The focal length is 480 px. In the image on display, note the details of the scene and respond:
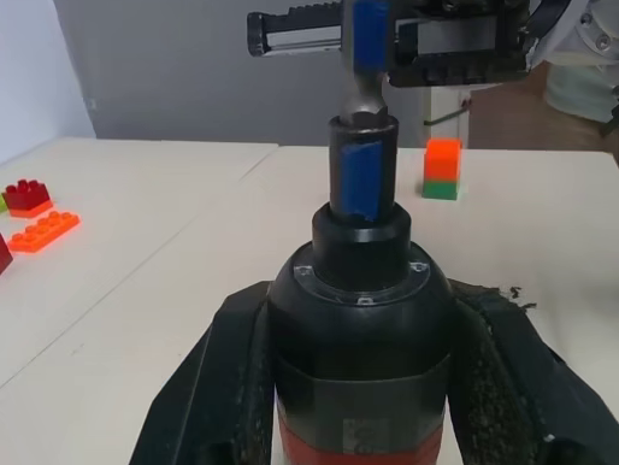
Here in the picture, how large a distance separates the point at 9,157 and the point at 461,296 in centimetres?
82.6

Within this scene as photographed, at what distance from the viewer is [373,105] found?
7.1 cm

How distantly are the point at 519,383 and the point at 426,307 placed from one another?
18 millimetres

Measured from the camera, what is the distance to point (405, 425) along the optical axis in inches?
3.14

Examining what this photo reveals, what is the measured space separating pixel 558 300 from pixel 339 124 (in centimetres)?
29.1

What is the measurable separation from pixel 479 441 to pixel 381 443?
0.02 m

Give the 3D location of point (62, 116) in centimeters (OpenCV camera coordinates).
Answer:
(-42.5, -20.0, 82.7)

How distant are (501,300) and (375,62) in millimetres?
44

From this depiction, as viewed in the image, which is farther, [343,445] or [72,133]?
[72,133]

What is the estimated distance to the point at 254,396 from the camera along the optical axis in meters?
0.07

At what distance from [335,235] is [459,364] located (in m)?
0.03

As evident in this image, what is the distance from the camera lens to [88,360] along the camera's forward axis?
0.30 metres

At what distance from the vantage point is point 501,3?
4.63 inches

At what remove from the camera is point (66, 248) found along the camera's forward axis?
44.7 centimetres

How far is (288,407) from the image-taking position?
8.6 centimetres

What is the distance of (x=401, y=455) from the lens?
0.274 ft

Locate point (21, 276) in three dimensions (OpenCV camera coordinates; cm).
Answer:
(-24.9, 3.8, 41.0)

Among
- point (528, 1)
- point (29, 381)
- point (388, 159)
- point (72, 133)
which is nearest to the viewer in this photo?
point (388, 159)

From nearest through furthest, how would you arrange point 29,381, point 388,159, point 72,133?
point 388,159 → point 29,381 → point 72,133

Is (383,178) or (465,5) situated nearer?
(383,178)

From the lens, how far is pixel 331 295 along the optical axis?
2.97 inches

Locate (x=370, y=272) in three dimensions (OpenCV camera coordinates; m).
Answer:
(0.009, 0.006, 0.074)
